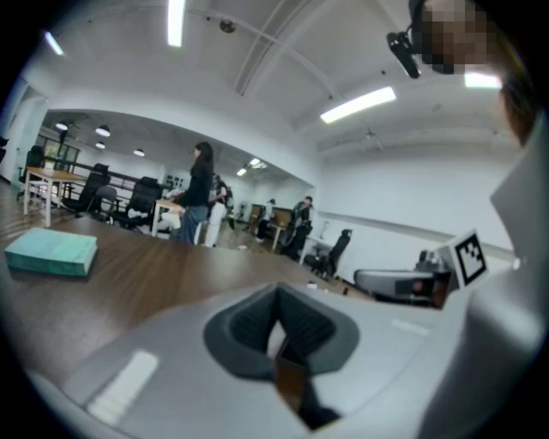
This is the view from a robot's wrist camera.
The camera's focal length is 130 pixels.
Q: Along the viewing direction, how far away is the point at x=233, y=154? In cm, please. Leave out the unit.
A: 511.7
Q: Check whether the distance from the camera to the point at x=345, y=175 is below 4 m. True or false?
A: true
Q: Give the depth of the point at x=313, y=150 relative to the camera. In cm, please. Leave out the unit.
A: 328.3
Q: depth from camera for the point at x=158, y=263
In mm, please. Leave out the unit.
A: 322
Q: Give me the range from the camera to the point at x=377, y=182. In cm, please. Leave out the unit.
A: 228.1
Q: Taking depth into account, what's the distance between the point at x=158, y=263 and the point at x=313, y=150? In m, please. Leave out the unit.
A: 3.888
